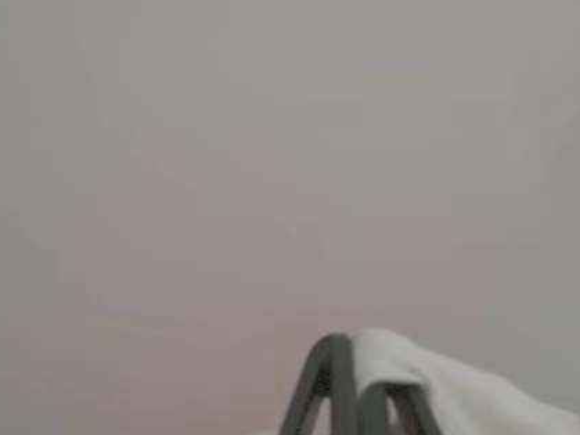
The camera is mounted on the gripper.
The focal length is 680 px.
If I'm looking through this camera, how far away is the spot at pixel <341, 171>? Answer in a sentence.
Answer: In this image, the depth of the spot at pixel <341, 171> is roughly 0.358 m.
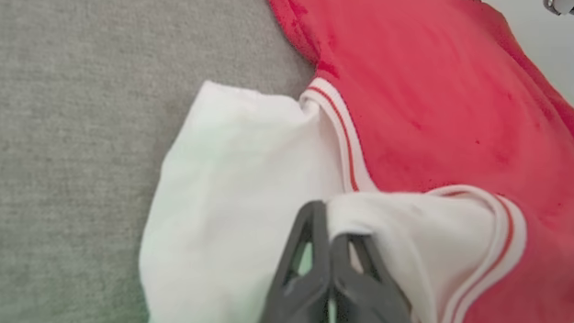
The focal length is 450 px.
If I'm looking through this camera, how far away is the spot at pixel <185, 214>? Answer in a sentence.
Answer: In this image, the depth of the spot at pixel <185, 214> is roughly 0.125 m.
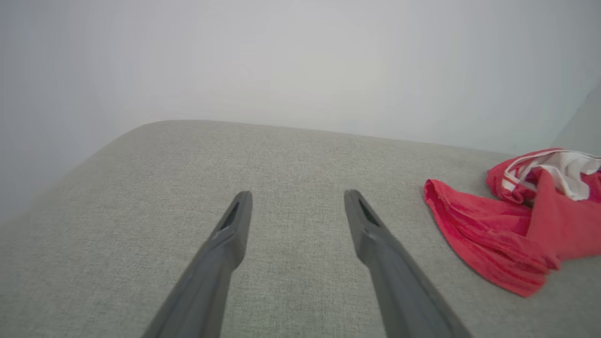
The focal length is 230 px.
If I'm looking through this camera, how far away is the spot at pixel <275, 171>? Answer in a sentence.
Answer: In this image, the depth of the spot at pixel <275, 171> is roughly 0.306 m.
